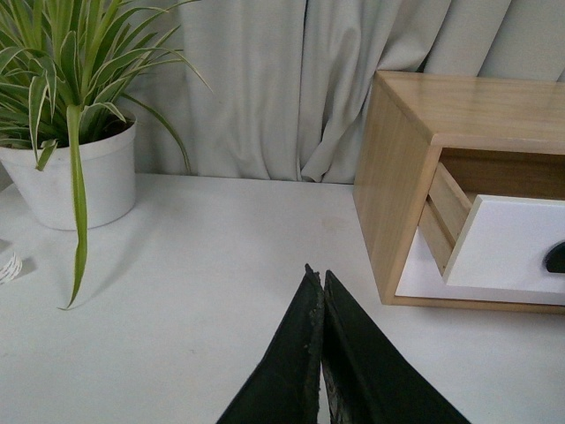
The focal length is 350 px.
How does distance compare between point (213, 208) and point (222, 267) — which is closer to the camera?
point (222, 267)

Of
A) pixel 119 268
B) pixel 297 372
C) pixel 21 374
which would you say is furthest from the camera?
pixel 119 268

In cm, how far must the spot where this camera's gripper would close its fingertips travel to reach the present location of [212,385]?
26.1

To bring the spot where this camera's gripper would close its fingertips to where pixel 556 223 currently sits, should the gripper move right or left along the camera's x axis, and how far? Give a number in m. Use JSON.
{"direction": "right", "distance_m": 0.172}

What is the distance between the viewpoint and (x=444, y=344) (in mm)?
365

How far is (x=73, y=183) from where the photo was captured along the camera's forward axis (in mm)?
364

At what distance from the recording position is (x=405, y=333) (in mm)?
372

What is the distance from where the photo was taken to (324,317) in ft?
0.27

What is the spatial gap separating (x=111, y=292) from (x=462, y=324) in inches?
15.53

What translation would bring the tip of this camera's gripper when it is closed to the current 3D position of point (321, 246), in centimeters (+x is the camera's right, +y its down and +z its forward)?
(4.7, 2.0, 39.3)

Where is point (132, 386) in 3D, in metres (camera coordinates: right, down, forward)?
(-0.133, 0.151, 0.312)

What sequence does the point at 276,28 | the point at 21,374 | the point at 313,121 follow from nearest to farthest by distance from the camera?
the point at 21,374, the point at 276,28, the point at 313,121

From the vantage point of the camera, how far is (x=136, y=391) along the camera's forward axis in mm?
309

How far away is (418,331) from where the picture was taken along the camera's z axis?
0.38 metres

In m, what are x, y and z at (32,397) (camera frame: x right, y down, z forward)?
(-0.214, 0.155, 0.299)

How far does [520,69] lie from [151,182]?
601 mm

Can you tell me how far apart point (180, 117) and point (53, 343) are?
37.9 cm

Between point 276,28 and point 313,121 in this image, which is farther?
point 313,121

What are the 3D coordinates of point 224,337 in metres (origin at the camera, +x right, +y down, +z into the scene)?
(-0.059, 0.124, 0.360)

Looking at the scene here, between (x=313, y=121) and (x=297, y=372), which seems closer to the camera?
(x=297, y=372)

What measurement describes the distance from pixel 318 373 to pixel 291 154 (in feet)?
1.81

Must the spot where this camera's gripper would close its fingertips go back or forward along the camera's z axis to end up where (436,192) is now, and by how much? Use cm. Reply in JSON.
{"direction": "forward", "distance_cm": 20.1}

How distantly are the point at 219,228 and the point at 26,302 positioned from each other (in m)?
0.24

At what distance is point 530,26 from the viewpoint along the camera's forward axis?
1.540 feet

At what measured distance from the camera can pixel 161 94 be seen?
1.839ft

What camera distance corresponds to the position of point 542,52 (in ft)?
1.59
